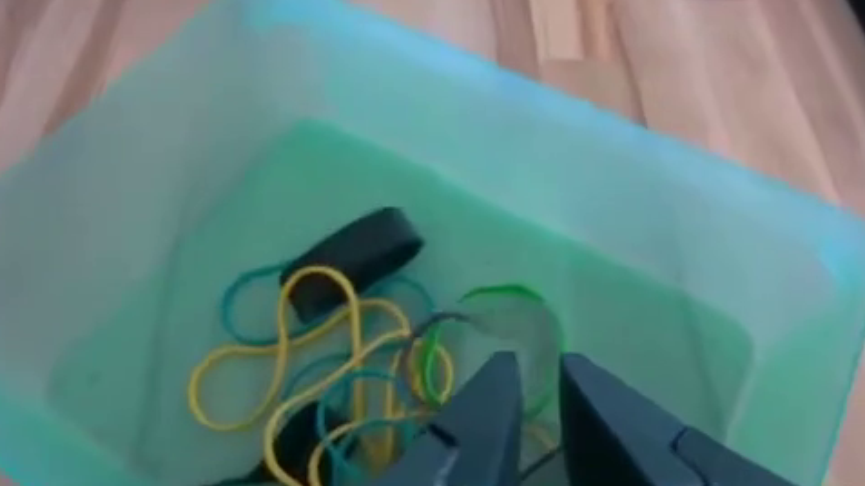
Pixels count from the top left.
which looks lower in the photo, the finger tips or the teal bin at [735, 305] the finger tips
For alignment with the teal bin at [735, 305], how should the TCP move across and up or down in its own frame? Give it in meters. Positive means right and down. +0.088, +0.038
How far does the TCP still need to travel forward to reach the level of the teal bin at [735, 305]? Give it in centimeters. 12.9
